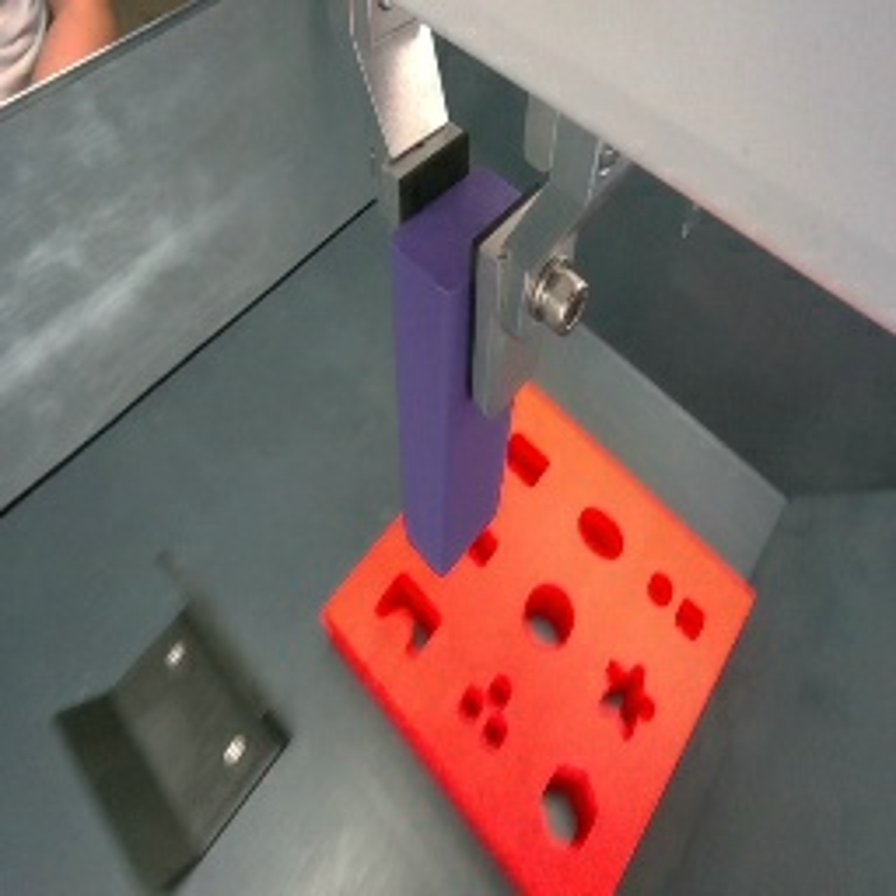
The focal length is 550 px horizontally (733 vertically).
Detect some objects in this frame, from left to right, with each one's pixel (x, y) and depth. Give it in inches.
1. black metal bracket: [176, 747], 15.5 in
2. red shape sorting board: [558, 677], 14.9 in

